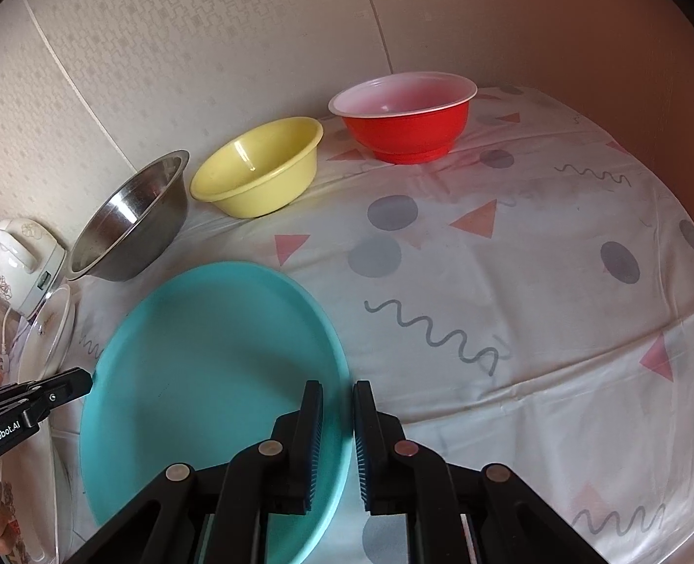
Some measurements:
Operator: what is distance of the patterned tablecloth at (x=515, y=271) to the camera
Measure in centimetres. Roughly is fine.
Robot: About 14 centimetres.
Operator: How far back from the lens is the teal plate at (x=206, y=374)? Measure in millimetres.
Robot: Somewhere near 147 millimetres.
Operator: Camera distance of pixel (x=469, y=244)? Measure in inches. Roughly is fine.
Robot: Somewhere near 6 inches.
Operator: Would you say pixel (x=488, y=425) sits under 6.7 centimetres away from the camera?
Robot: no
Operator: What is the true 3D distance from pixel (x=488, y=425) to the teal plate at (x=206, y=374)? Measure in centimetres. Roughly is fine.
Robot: Somewhere around 14 centimetres.
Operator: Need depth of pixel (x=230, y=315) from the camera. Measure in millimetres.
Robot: Roughly 165 millimetres from the viewpoint.
